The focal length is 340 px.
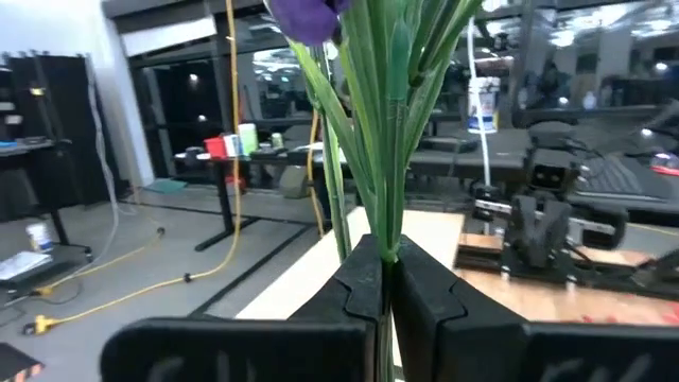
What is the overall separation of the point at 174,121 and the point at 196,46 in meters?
0.927

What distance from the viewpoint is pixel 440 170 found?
1023 millimetres

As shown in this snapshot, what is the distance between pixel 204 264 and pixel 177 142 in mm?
2228

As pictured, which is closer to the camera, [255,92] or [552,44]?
[552,44]

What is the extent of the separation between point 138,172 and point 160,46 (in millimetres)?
1498

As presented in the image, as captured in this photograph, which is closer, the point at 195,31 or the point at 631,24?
the point at 631,24

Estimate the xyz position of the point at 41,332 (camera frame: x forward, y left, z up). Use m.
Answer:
(1.886, 1.667, -0.766)

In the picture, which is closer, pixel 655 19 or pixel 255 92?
pixel 655 19

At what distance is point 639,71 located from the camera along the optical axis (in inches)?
109.06

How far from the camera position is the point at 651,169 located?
0.965m

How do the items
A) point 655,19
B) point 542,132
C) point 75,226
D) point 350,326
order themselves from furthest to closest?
point 75,226 → point 655,19 → point 542,132 → point 350,326

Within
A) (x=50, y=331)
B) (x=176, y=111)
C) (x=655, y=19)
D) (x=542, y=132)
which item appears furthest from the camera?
(x=176, y=111)

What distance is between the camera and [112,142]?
3.961 metres

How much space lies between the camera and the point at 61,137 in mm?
2444

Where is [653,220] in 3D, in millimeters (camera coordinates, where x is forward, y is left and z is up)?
(776, -709, -58)

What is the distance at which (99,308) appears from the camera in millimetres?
2077

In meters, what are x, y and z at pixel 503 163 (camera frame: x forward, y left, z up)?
(0.991, -0.466, 0.089)

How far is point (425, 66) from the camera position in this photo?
8.9 centimetres

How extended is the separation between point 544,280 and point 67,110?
4381mm

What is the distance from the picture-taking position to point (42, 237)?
8.580 ft

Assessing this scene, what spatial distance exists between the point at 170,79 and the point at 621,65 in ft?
14.568

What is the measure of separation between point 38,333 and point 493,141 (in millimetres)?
2522

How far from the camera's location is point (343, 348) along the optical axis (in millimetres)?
35
